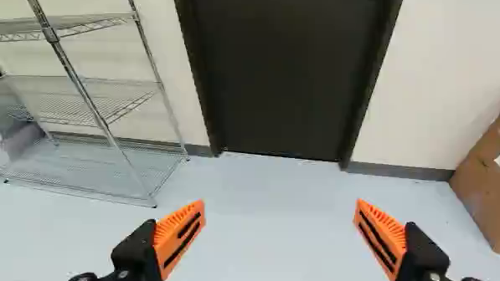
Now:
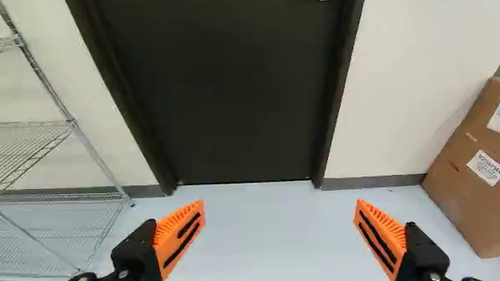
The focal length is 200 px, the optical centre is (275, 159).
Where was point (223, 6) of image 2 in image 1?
[285, 0]
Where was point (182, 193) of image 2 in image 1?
[225, 158]
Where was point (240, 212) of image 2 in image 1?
[272, 178]
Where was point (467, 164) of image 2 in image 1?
[495, 159]
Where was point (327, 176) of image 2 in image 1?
[354, 160]
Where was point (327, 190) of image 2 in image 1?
[354, 174]
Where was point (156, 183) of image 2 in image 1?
[208, 145]
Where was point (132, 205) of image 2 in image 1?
[188, 160]
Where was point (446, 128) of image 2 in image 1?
[479, 124]
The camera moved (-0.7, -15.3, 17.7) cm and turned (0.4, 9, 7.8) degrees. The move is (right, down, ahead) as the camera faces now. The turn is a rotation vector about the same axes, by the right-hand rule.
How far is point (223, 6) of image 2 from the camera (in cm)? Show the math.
In image 1: (285, 0)
Lens distortion: small
With the camera's turn undone = (285, 0) rotated by (-0.4, -9, -7.8) degrees = (232, 2)
Shift in x = 232 − 223 = 9 px, too small to triangulate
Depth ≈ 70.3 cm
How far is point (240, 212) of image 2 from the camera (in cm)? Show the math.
In image 1: (272, 178)
Lens distortion: small
With the camera's turn undone = (272, 178) rotated by (-0.4, -9, -7.8) degrees = (243, 182)
Shift in y = 182 − 212 = -30 px
Pixels from centre = 182 − 159 = 23 px
Depth = (focal length × move down − pixels from centre × move ahead) ÷ shift = (200 × (-15.3) − 23 × 17.7) ÷ (-30) = (-3060 − 407.1) ÷ (-30) = -3467.1 ÷ (-30) = 115.6 cm
